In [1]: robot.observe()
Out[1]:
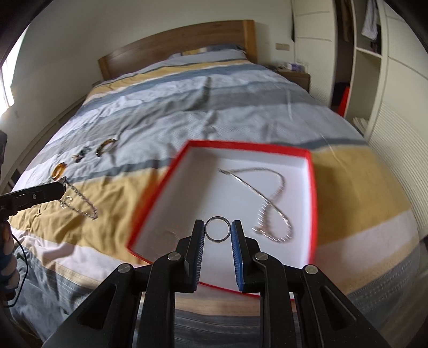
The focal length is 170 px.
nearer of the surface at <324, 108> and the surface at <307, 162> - the surface at <307, 162>
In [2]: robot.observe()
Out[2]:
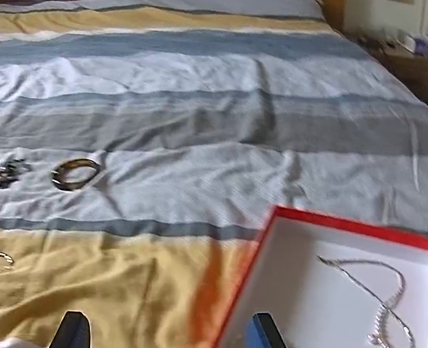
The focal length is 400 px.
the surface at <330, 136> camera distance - 684 millimetres
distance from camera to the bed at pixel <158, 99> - 824 millimetres
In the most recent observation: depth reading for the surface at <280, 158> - 610 millimetres
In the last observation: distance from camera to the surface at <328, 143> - 658 millimetres
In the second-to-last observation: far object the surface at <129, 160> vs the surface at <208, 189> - the surface at <129, 160>
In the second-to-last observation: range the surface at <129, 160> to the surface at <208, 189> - 204 millimetres
